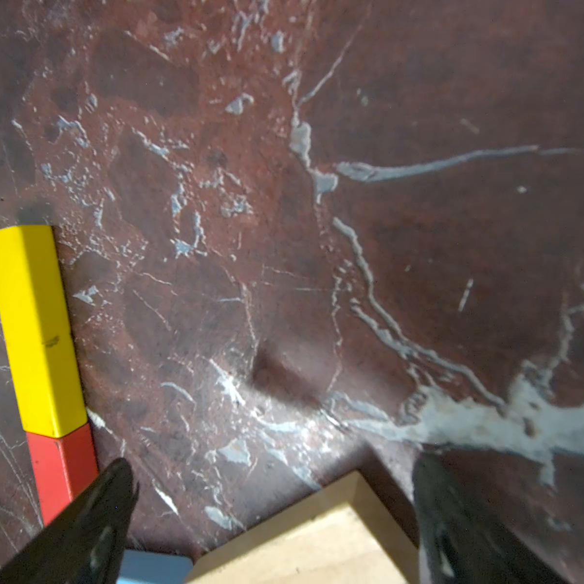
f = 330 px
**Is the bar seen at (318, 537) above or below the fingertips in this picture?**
below

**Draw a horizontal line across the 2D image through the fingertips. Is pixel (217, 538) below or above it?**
below

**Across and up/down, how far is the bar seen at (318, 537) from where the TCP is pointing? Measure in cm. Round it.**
1 to the right; 2 down

